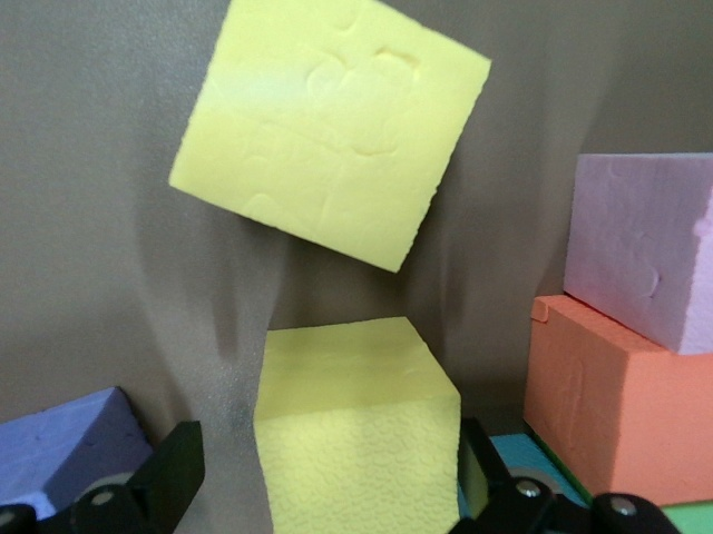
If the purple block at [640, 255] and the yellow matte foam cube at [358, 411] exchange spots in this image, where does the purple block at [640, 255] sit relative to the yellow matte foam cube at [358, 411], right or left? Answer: left
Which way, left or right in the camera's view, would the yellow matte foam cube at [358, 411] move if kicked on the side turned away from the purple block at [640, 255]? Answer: right
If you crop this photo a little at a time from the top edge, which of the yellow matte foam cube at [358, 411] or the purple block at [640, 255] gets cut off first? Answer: the purple block
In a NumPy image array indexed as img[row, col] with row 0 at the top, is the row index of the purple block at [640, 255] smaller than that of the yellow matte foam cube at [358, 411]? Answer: yes
